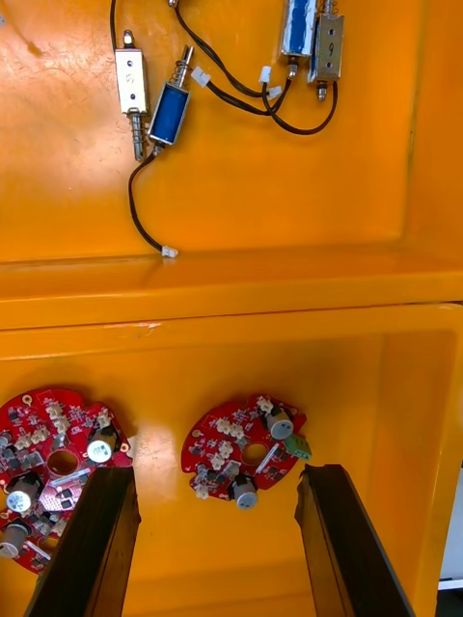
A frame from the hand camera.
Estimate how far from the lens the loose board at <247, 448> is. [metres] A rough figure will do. 0.27 metres.
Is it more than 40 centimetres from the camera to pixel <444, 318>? No.
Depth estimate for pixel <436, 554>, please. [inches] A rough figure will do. 10 inches.
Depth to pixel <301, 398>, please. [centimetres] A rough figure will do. 27 centimetres.
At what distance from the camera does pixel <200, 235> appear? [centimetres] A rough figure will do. 23 centimetres.
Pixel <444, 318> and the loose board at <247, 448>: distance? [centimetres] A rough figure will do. 16 centimetres.
